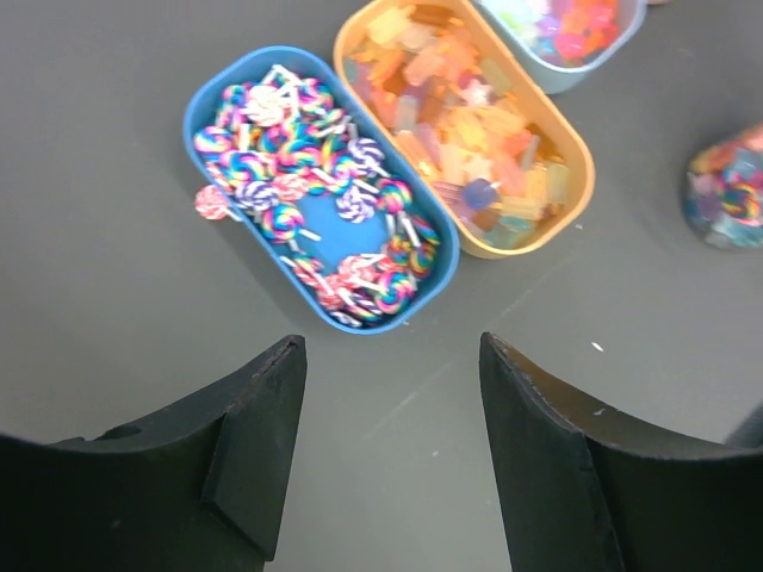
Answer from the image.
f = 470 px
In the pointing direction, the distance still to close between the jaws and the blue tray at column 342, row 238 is 151mm.
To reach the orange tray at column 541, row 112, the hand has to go right.
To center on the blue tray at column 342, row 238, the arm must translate left.
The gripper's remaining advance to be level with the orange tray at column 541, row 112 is 211mm.
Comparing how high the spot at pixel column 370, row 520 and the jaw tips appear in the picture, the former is lower.
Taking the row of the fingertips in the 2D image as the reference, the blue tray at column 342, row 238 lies above it.
